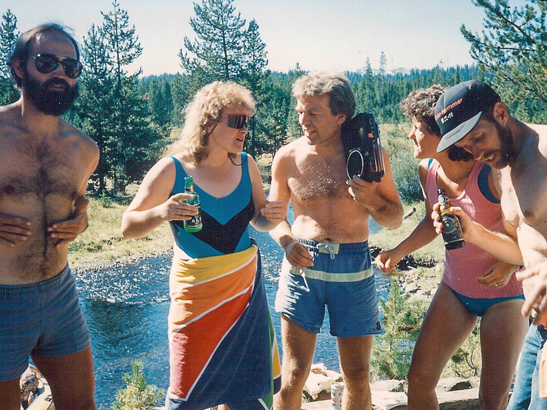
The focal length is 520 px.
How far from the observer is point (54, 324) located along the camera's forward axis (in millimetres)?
2567

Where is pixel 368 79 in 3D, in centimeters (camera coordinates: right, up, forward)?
(426, 559, 2336)

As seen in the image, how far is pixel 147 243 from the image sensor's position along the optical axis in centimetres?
1463

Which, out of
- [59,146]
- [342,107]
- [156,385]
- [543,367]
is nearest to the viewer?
[543,367]

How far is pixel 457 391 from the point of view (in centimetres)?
378

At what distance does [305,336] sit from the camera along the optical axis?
9.93 ft

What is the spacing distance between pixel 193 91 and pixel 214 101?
6.80 m

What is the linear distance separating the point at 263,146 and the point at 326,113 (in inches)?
278

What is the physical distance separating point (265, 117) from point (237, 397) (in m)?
9.01

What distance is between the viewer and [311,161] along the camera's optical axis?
3231mm

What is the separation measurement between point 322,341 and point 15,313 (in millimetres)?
6796

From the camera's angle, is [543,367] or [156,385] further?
[156,385]

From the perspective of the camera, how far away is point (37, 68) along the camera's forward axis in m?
2.54

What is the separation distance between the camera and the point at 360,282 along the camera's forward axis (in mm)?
3061

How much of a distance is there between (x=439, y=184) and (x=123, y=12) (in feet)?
21.9

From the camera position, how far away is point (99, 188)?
11.3 m

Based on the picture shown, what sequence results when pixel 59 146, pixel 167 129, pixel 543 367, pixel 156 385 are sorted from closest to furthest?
1. pixel 543 367
2. pixel 59 146
3. pixel 156 385
4. pixel 167 129

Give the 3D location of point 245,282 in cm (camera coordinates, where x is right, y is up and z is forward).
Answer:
(-14, -41, 275)

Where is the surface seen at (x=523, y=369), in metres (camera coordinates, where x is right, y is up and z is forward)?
(1.20, -0.79, 2.48)

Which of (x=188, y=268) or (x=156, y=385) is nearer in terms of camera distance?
(x=188, y=268)

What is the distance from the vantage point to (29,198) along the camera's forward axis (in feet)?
8.18

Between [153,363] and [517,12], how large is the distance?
7904mm

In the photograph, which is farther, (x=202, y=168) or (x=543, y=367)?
(x=202, y=168)
